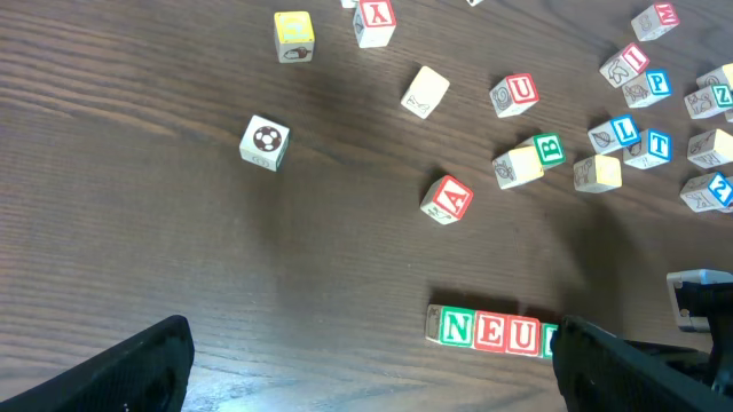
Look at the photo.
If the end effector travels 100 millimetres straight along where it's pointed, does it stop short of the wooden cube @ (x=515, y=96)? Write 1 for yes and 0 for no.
1
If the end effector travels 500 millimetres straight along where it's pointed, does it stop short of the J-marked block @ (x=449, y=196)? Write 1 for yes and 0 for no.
0
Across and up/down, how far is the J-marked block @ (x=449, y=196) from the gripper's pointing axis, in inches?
right by 2.7 inches and down by 2.3 inches
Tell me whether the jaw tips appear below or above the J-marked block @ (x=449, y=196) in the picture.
below
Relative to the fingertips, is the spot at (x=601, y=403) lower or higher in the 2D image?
lower
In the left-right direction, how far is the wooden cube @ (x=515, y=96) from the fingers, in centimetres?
right by 14.1 centimetres
